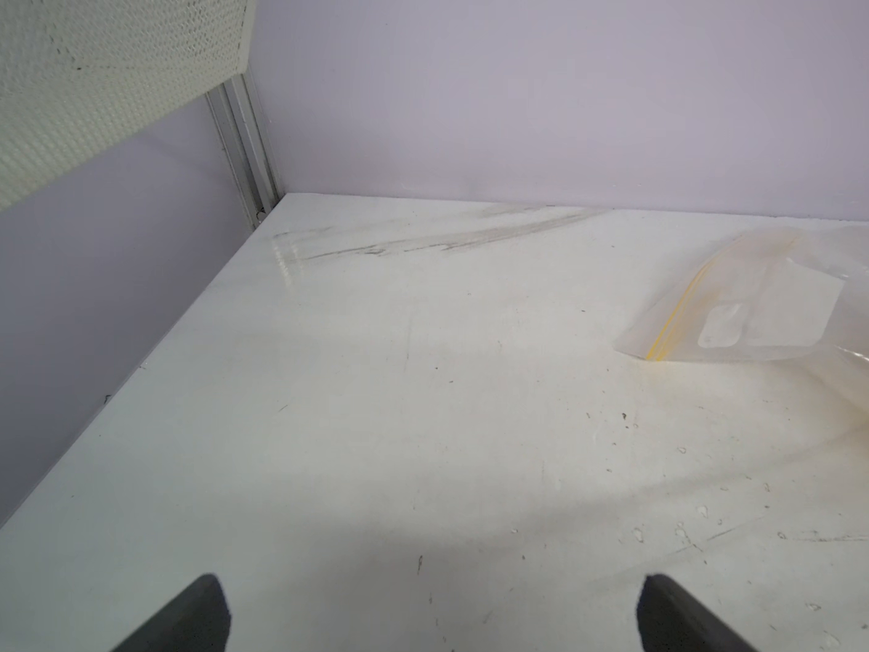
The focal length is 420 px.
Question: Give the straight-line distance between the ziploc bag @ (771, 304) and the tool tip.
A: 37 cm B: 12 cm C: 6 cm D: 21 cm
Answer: D

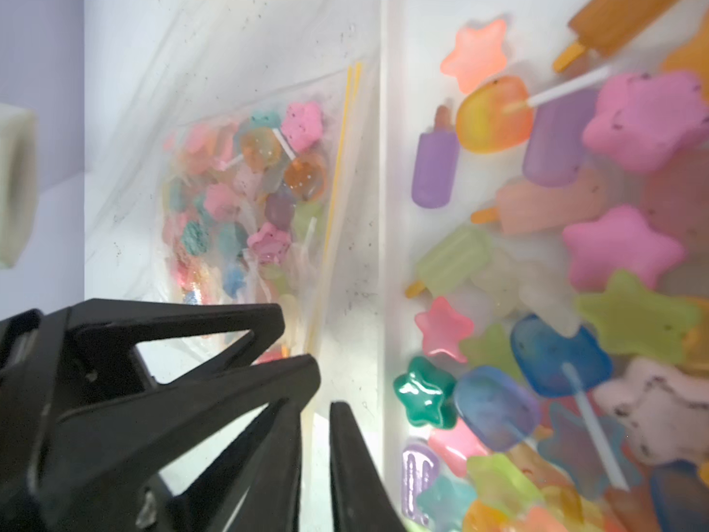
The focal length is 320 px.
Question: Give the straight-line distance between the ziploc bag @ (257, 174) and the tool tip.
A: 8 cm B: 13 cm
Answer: B

